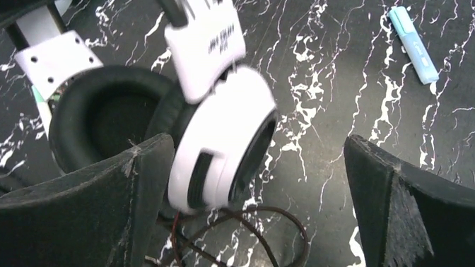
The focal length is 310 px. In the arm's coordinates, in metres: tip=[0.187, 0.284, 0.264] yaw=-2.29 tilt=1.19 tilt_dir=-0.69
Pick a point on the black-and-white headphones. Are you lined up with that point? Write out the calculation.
Black-and-white headphones: pixel (213, 109)
Spot straight below the gripper: (259, 144)
Error right in the picture ≈ -0.019 m
Error up in the picture ≈ 0.014 m
Picture right, in the arm's axes = (cos(yaw), sin(yaw)) = (cos(-2.29), sin(-2.29)) = (-0.659, -0.752)
Picture up, in the arm's axes = (-sin(yaw), cos(yaw)) = (0.752, -0.659)
Move = error right × picture right + error up × picture up = -0.019 × (-0.659, -0.752) + 0.014 × (0.752, -0.659) = (0.023, 0.005) m
Goal = tip + move = (0.187, 0.284) + (0.023, 0.005) = (0.210, 0.289) m
Length of the move = √(0.023² + 0.005²) = 0.024 m
Lined up (within 0.02 m)? 0.024 ≥ 0.02, so no
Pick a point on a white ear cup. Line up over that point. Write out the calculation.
White ear cup: pixel (236, 112)
Spot straight below the gripper: (259, 144)
Error right in the picture ≈ -0.009 m
Error up in the picture ≈ 0.013 m
Picture right, in the arm's axes = (cos(yaw), sin(yaw)) = (cos(-2.29), sin(-2.29)) = (-0.659, -0.752)
Picture up, in the arm's axes = (-sin(yaw), cos(yaw)) = (0.752, -0.659)
Move = error right × picture right + error up × picture up = -0.009 × (-0.659, -0.752) + 0.013 × (0.752, -0.659) = (0.016, -0.002) m
Goal = tip + move = (0.187, 0.284) + (0.016, -0.002) = (0.203, 0.282) m
Length of the move = √(0.016² + (-0.002)²) = 0.016 m
Lined up before moving (within 0.02 m)? 0.016 < 0.02, so yes
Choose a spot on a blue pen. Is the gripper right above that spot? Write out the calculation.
Blue pen: pixel (401, 20)
Spot straight below the gripper: (259, 144)
Error right in the picture ≈ 0.171 m
Error up in the picture ≈ 0.212 m
Picture right, in the arm's axes = (cos(yaw), sin(yaw)) = (cos(-2.29), sin(-2.29)) = (-0.659, -0.752)
Picture up, in the arm's axes = (-sin(yaw), cos(yaw)) = (0.752, -0.659)
Move = error right × picture right + error up × picture up = 0.171 × (-0.659, -0.752) + 0.212 × (0.752, -0.659) = (0.047, -0.268) m
Goal = tip + move = (0.187, 0.284) + (0.047, -0.268) = (0.234, 0.016) m
Length of the move = √(0.047² + (-0.268)²) = 0.272 m
Lined up (within 0.02 m)? 0.272 ≥ 0.02, so no
